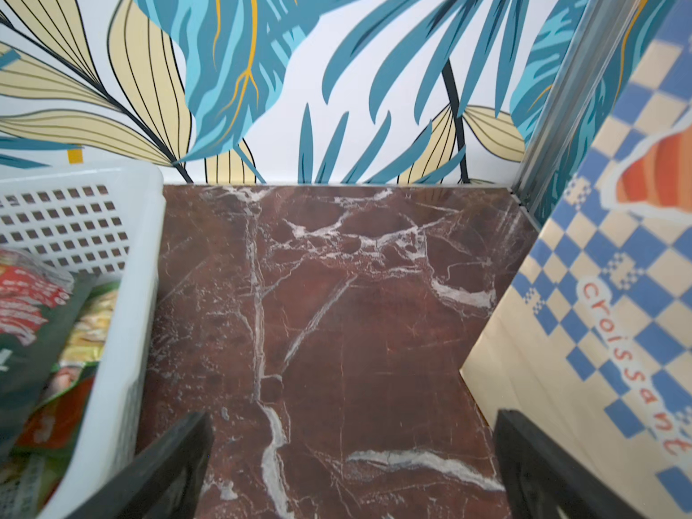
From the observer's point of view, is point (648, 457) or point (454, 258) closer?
point (648, 457)

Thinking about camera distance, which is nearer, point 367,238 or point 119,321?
point 119,321

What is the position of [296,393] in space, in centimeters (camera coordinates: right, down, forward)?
(-3.9, 9.8, 24.1)

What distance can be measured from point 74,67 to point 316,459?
490mm

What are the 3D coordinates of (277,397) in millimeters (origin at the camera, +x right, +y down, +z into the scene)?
(-53, 100, 238)

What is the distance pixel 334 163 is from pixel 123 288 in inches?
13.53

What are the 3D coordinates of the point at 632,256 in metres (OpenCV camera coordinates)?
(0.109, -0.001, 0.113)

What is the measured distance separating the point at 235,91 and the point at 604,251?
0.419 m

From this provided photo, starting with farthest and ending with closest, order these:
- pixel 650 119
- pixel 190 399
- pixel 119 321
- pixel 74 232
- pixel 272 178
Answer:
pixel 272 178 > pixel 74 232 > pixel 190 399 > pixel 119 321 > pixel 650 119

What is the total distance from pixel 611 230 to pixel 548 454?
0.304 feet

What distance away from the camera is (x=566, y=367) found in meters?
0.150

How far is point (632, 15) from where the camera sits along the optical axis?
322mm

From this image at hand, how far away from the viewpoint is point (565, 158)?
42.3 cm

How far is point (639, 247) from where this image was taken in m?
0.110

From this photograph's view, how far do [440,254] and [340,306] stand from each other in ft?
0.451

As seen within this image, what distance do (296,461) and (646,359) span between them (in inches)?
7.84

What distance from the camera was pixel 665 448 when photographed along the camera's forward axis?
0.369ft

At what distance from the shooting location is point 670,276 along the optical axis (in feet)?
0.336

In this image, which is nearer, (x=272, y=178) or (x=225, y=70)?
(x=225, y=70)

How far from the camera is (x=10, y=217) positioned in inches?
9.98

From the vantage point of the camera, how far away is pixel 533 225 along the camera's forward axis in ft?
1.300

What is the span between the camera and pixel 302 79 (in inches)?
15.21

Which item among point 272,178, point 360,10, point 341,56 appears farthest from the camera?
point 272,178
